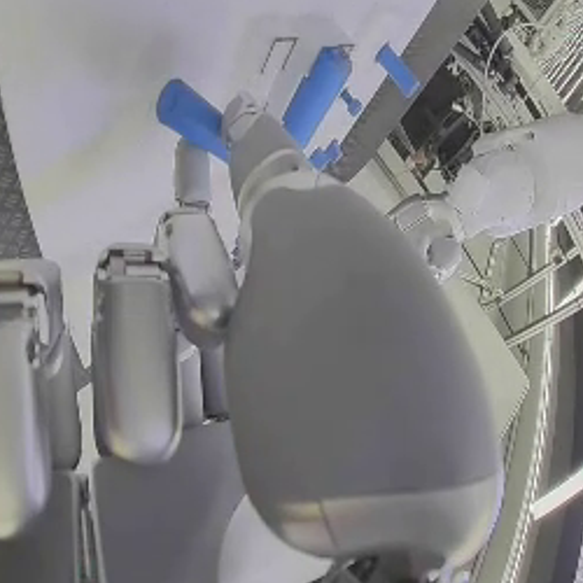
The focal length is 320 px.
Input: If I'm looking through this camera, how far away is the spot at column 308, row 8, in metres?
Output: 0.141 m
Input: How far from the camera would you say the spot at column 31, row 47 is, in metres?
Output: 0.059 m
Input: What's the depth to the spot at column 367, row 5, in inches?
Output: 7.0 in
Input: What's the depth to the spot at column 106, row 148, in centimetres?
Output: 11.4 cm
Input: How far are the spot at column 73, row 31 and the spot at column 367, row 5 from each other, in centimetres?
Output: 19.2 cm
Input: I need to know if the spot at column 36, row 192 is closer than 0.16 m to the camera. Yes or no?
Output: Yes
